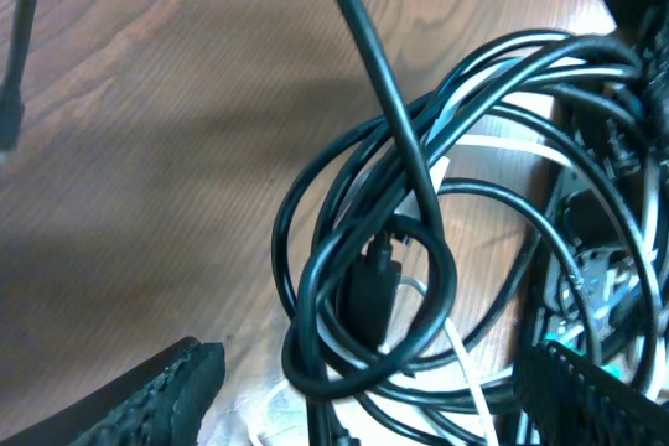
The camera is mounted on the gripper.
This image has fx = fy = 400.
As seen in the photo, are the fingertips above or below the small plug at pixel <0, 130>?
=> The fingertips appear below the small plug at pixel <0, 130> in the photo.
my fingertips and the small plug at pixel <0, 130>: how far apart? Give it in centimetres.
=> 29.9 cm away.
